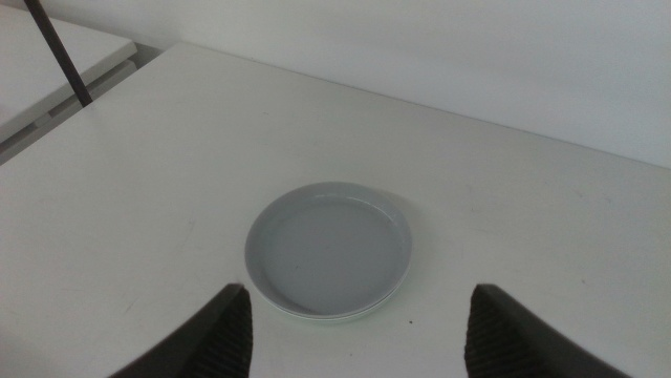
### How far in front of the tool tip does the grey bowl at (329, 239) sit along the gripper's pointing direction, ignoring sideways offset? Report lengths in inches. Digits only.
16

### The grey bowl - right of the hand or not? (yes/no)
No.

